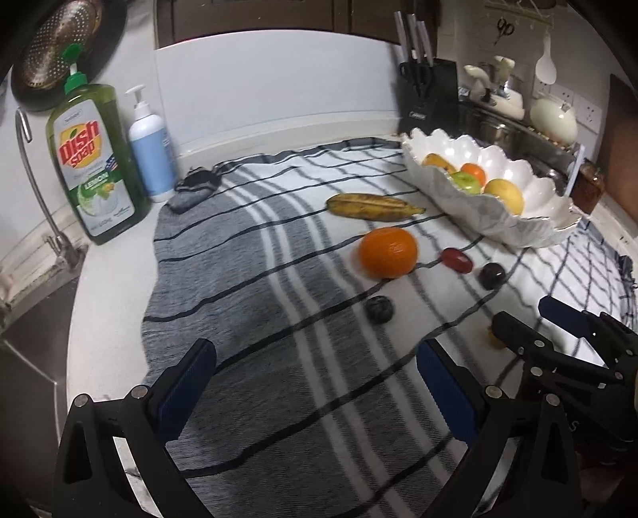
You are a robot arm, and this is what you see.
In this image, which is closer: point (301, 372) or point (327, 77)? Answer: Point (301, 372).
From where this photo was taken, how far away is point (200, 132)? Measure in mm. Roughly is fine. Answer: 337 millimetres.
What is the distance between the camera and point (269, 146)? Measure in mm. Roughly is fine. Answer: 406 millimetres.
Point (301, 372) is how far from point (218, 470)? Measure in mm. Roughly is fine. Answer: 84 millimetres.
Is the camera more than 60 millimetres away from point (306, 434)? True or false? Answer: True.
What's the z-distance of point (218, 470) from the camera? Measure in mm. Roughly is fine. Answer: 97 millimetres.
